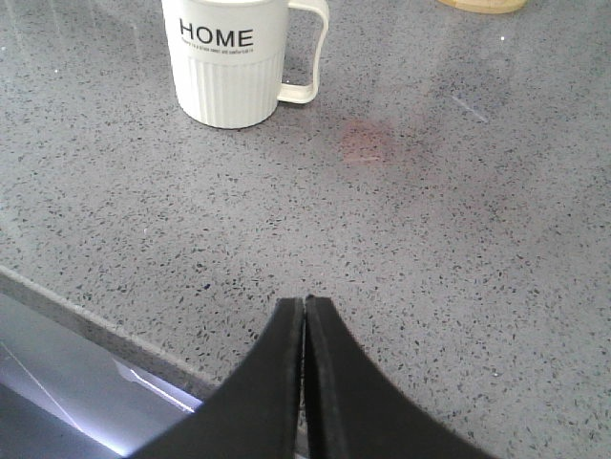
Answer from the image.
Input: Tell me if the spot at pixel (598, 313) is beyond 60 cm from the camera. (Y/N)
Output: N
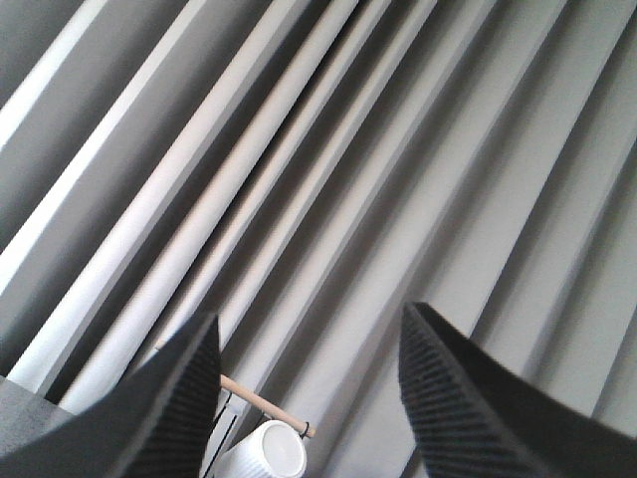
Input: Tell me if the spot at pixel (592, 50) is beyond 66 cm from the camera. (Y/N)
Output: Y
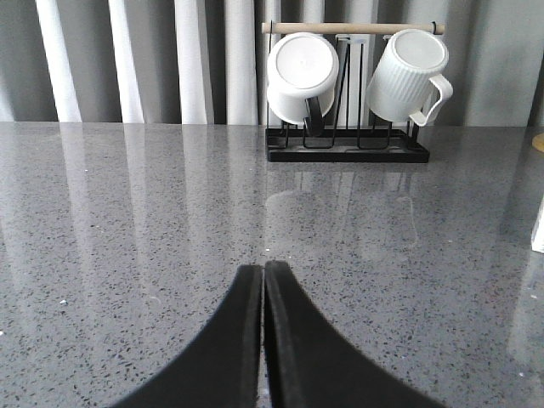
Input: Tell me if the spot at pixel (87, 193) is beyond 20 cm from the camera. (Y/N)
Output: Y
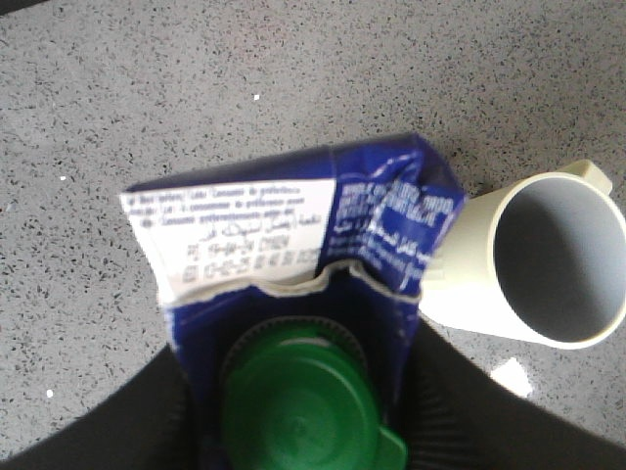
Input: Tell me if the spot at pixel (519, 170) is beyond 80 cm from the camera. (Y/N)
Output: N
